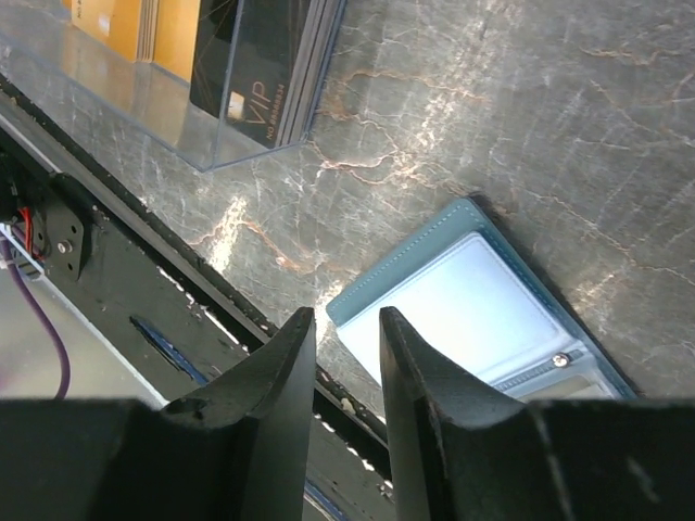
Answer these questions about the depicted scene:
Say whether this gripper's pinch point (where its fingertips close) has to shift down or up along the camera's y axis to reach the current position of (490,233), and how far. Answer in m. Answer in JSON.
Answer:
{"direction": "up", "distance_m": 0.028}

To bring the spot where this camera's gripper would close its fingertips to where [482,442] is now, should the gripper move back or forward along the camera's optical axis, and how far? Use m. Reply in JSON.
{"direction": "back", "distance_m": 0.106}

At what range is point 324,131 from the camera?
0.731 ft

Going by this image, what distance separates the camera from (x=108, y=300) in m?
0.374

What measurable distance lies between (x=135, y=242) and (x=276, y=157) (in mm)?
153

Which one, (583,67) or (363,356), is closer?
(583,67)

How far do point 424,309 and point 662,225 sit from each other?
0.096 meters

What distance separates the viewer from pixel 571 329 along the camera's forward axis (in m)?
0.188

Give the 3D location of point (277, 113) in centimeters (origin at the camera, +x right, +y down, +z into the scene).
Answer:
(-3.0, -6.3, 20.2)

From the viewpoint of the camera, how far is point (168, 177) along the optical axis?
0.293 m

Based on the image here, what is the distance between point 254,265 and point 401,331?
0.177 meters

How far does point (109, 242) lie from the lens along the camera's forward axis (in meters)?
0.352

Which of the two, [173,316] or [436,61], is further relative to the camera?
[173,316]

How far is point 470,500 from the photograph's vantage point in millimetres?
51

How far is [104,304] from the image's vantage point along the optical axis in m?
0.379

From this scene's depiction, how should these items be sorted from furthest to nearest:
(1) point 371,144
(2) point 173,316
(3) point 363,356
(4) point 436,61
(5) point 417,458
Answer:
(2) point 173,316, (3) point 363,356, (1) point 371,144, (4) point 436,61, (5) point 417,458

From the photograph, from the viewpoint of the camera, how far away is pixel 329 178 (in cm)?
23.0

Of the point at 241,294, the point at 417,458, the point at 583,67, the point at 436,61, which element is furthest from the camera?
the point at 241,294

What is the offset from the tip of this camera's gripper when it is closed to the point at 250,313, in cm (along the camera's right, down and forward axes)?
(-6.2, 1.6, 14.9)

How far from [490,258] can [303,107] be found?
0.345 feet

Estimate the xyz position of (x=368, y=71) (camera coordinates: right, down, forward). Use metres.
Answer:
(0.009, -0.081, 0.200)

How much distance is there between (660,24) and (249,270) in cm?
22.5

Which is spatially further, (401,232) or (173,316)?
(173,316)

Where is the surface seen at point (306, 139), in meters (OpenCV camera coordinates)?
(-0.020, -0.059, 0.229)

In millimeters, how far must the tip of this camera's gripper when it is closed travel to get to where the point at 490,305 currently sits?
73

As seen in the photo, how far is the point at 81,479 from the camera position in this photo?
0.031 meters
